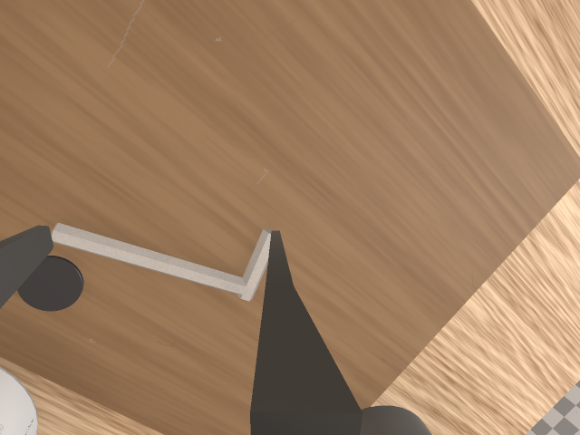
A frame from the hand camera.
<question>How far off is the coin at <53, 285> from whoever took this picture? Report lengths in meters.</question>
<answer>~0.143 m</answer>
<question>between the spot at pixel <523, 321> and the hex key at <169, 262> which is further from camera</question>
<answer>The spot at pixel <523, 321></answer>
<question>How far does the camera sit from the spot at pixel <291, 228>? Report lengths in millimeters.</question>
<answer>~161 mm</answer>
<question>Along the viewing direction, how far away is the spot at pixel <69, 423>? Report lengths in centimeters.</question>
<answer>~16.3 cm</answer>
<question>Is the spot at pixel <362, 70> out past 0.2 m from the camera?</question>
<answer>No</answer>
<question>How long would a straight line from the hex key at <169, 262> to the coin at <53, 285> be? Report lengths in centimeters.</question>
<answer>~4.2 cm</answer>
